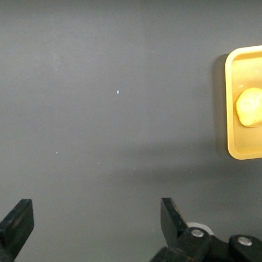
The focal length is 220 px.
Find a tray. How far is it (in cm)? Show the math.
Pixel: (256, 155)
Edges: (257, 46), (257, 157)
Size in pixels = 157 − 46 = 111 px
Physical size ≈ 25.8 cm
Depth = focal length × physical size / size in pixels = 220 × 25.8 / 111 = 51.1 cm
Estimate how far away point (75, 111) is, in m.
0.529
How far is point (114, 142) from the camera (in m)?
0.540
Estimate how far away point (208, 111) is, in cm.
53.0
